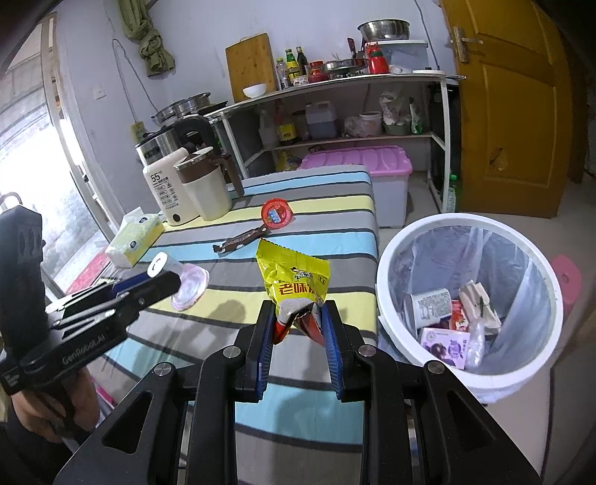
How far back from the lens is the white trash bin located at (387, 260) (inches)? 9.4
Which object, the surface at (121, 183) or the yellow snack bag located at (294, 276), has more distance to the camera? surface at (121, 183)
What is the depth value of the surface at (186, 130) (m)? 0.398
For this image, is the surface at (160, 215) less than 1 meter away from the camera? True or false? true
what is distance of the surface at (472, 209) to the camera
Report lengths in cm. 96.1
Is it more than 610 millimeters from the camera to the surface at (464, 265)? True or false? false
